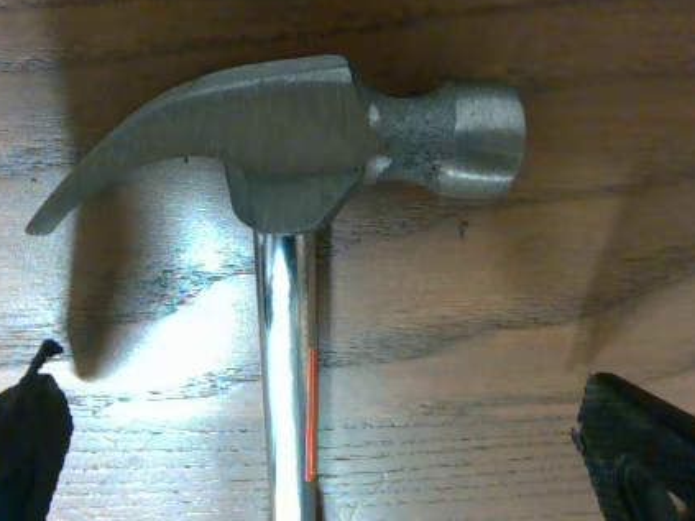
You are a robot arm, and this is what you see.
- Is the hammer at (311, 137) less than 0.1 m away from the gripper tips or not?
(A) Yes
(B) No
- A
